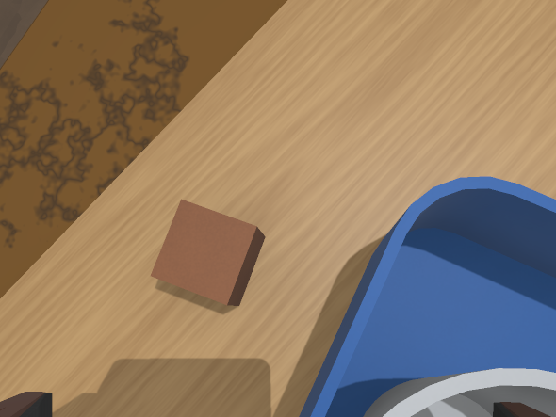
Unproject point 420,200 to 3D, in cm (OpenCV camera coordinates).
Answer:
(3.3, -0.2, 13.1)

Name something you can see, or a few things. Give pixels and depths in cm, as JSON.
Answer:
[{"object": "cube", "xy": [208, 253], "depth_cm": 17.4}]

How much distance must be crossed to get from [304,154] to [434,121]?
4.7 cm

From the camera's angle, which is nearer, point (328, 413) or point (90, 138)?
point (328, 413)

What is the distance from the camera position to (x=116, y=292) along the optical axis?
0.657ft

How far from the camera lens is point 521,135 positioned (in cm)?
19.8

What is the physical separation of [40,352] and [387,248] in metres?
0.13

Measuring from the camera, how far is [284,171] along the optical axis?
203 millimetres

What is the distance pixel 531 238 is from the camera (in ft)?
0.51

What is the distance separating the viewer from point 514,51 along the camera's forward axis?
20.4cm

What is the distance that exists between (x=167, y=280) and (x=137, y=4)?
11.3 cm

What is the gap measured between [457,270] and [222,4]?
131 mm

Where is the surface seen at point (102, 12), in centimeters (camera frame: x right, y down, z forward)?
(-6.8, -7.6, 22.1)

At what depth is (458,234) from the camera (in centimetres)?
19.1

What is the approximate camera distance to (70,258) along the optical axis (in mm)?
204

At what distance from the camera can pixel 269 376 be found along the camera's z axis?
191mm
